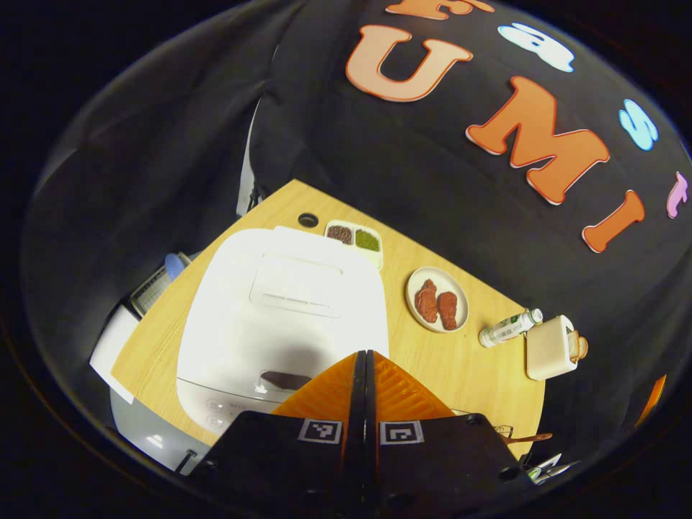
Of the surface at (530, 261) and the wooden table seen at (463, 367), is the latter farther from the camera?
Nope
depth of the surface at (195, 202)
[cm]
Close to 79.6 centimetres.
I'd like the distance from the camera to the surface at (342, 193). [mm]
The camera is 793 millimetres from the surface at (342, 193).
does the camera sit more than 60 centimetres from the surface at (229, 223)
Yep
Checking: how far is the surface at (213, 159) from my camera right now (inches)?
Looks like 27.7 inches.
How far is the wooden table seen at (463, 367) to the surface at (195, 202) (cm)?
approx 114.4 centimetres
